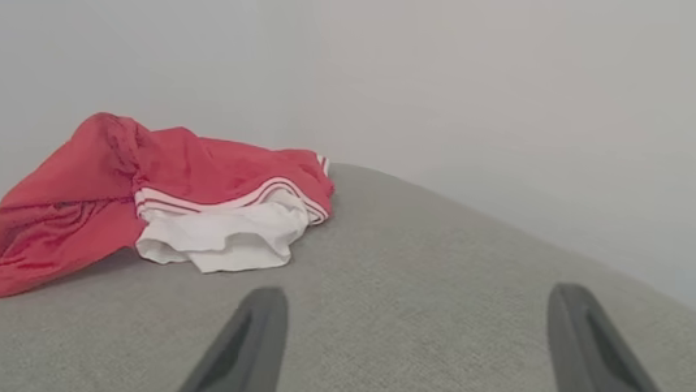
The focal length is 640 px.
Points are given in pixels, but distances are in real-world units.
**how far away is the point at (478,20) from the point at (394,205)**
20.2 centimeters

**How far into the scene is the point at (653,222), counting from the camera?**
52.6 centimeters

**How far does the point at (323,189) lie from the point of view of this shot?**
54.0 centimeters

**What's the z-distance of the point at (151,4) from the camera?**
94.8 centimeters

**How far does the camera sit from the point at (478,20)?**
60.4 centimeters

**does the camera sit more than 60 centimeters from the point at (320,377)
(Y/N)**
N

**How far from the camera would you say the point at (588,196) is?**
56.9 centimeters

